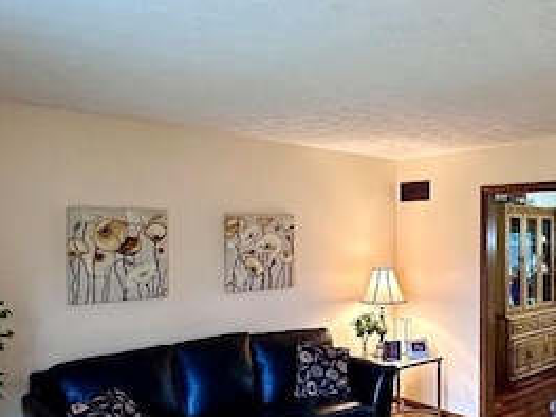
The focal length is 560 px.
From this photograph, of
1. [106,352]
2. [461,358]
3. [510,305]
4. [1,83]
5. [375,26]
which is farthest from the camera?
[510,305]

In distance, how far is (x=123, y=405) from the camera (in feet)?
10.8

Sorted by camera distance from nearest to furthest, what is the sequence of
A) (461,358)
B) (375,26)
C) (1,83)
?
1. (375,26)
2. (1,83)
3. (461,358)

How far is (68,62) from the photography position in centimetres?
277

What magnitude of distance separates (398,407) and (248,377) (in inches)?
71.0

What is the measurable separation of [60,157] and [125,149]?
1.28 feet

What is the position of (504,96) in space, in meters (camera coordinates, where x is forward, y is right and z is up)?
(2.88, 1.24, 0.62)

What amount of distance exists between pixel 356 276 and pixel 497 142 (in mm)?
1740

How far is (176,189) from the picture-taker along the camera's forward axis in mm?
4172

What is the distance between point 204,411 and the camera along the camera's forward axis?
3756 millimetres

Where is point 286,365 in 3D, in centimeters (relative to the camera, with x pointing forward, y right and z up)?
(409, 10, -114)

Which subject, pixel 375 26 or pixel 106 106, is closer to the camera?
pixel 375 26

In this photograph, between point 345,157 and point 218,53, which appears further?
point 345,157

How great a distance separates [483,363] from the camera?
4.46 m

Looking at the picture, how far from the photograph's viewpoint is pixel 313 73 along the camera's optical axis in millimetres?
2682

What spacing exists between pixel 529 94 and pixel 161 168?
249cm

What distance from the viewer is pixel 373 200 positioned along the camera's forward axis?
5.15 m

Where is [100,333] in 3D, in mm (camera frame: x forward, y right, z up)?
(3864, -1061, -802)

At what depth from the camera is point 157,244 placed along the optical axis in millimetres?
4069

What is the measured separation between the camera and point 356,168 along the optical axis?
505 centimetres

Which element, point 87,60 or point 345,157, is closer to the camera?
point 87,60

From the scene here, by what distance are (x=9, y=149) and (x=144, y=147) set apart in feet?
2.50

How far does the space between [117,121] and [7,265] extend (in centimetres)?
108
